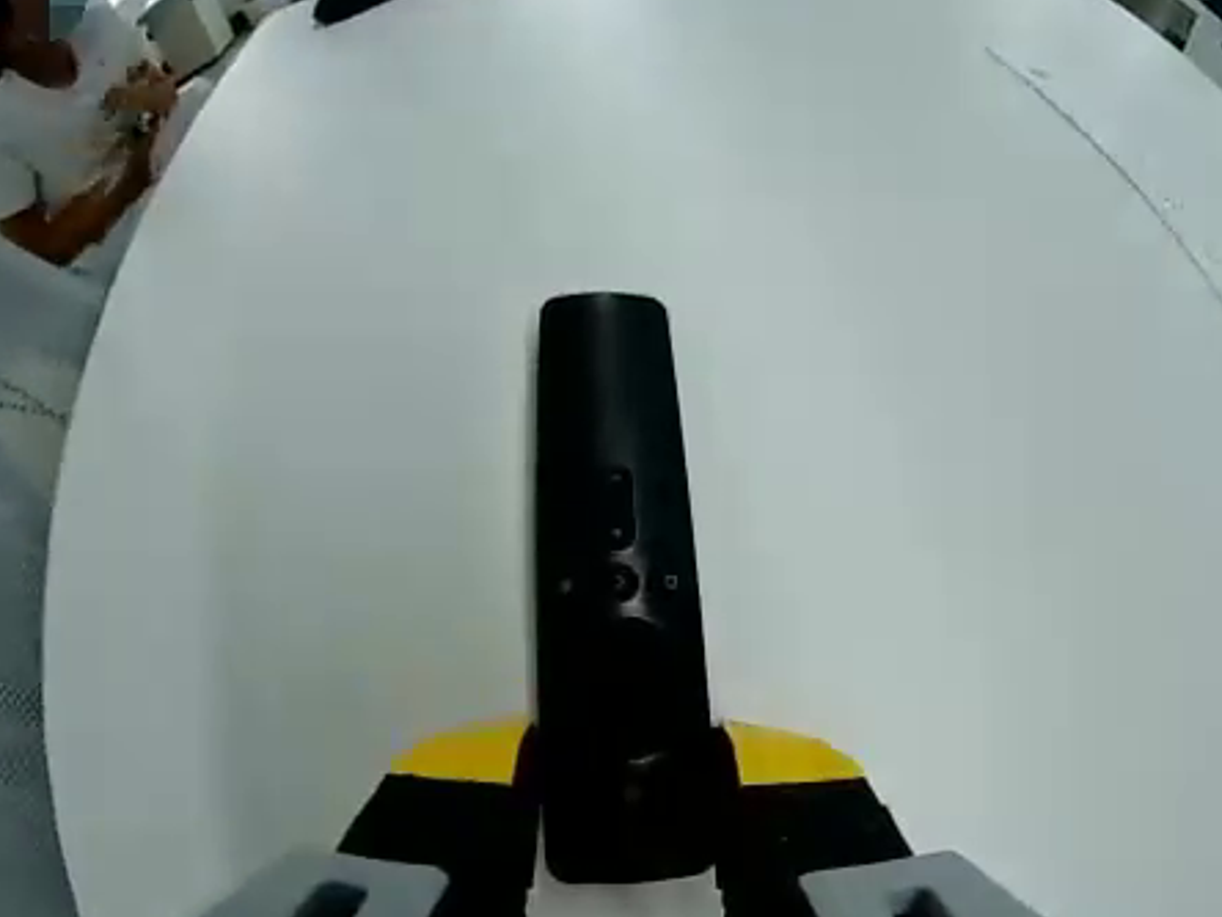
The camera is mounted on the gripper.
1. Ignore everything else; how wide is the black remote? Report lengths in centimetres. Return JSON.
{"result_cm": 3.5}
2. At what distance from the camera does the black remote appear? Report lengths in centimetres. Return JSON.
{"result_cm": 11.1}
